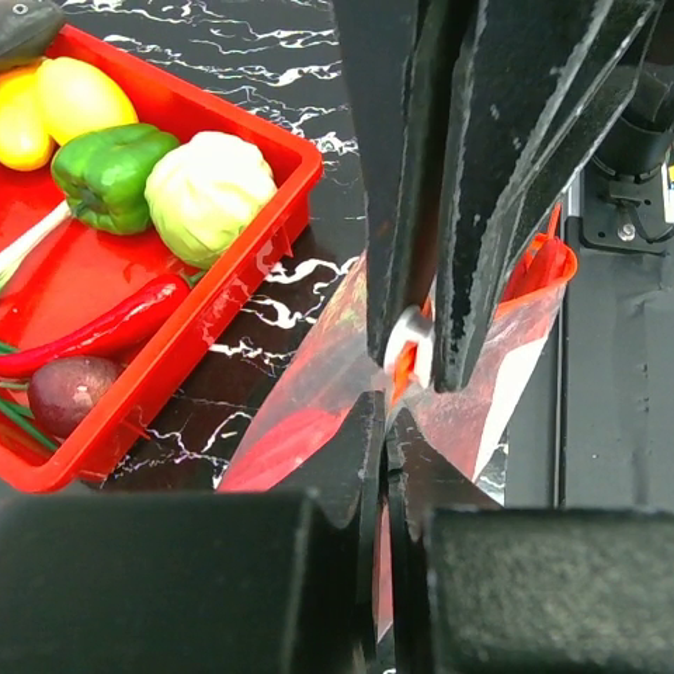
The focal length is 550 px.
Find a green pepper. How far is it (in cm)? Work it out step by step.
Pixel: (103, 169)
Edge pixels: (88, 225), (126, 125)
Size in pixels = √((126 − 88)² + (225 − 125)²) = 107 px
True size ≈ 8.4 cm
Distance = focal length × true size / size in pixels = 550 × 8.4 / 107 = 43.2 cm
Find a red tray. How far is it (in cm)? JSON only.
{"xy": [84, 270], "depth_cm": 44.3}
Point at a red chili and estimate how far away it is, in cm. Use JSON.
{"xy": [143, 312], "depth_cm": 39.2}
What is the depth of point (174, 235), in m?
0.388
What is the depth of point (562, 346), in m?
0.427
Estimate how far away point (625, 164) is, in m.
0.460
